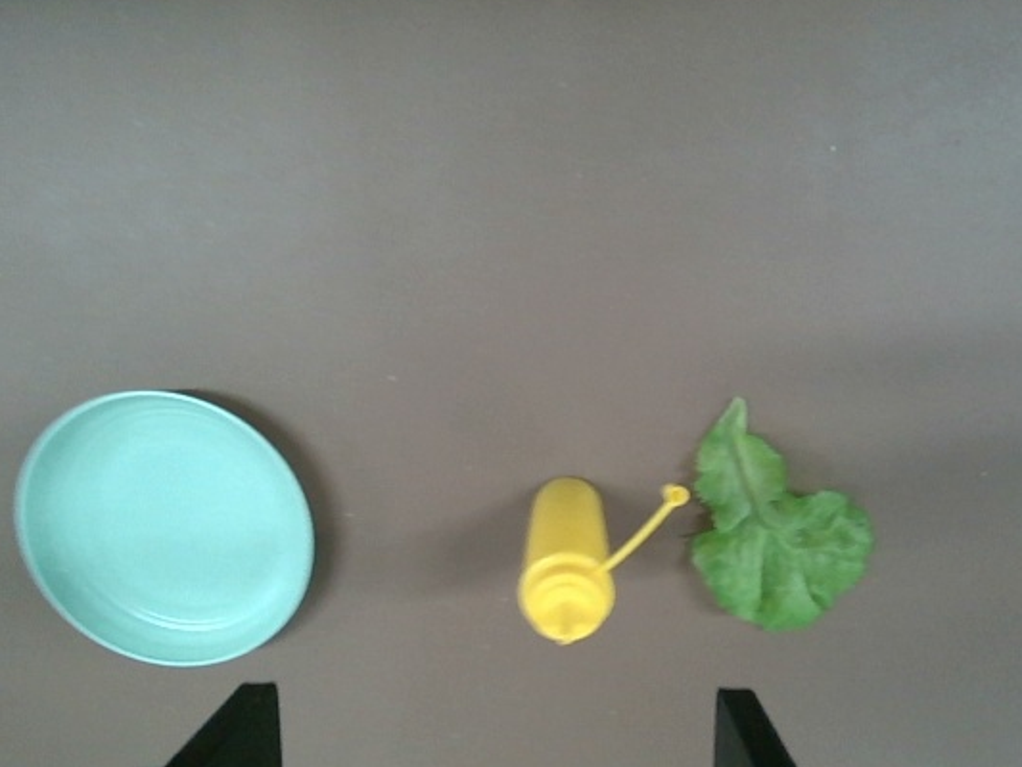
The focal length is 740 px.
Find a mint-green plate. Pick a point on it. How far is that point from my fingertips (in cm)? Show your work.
Where the fingertips would meet: pixel (504, 704), depth ≈ 16.4 cm
Mint-green plate: pixel (167, 532), depth ≈ 51.8 cm
Ahead = object depth - fingertip depth = 51.8 - 16.4 = 35.4 cm
Right of the fingertips ≈ -25.9 cm
Down from the fingertips ≈ 0.9 cm
Distance = √(ahead² + right² + down²) = √(35.4² + (-25.9)² + 0.9²) = 43.9 cm
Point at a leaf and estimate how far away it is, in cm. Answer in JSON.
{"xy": [781, 555], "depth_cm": 51.4}
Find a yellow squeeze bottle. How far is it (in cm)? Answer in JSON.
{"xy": [568, 595], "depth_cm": 37.0}
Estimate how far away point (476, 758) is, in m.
0.568
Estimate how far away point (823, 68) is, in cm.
44.7
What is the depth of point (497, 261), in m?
0.477
